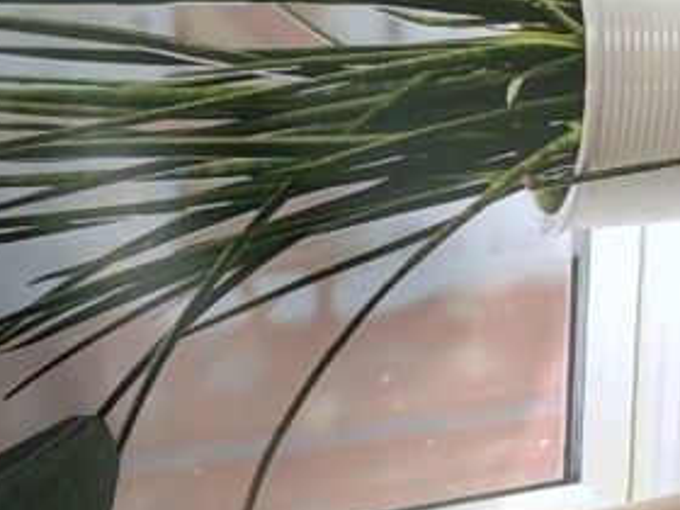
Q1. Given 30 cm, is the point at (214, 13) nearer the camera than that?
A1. Yes

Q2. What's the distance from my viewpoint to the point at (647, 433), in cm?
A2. 19.1 cm from the camera.

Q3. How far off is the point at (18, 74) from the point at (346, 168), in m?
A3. Around 0.049 m, point to point.

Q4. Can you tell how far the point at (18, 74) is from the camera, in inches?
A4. 5.7 in, roughly.

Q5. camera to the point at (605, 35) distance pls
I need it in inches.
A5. About 6.9 in from the camera.

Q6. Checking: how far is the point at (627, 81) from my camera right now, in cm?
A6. Depth: 17.9 cm.

